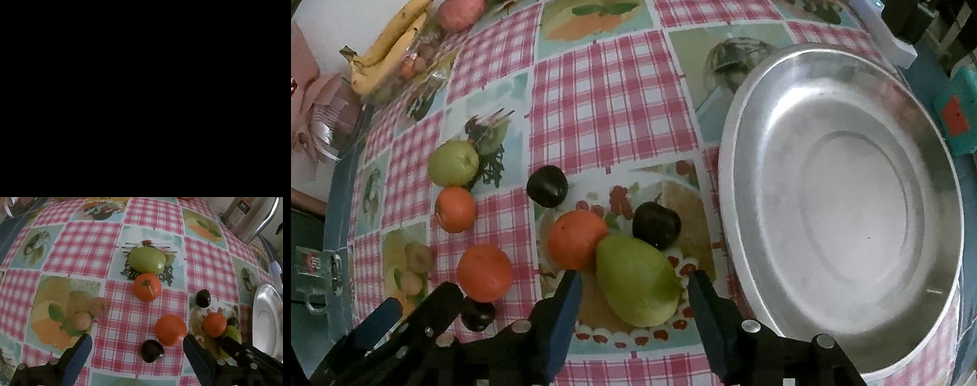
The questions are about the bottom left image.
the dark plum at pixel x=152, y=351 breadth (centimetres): 3
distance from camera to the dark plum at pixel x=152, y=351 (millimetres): 140
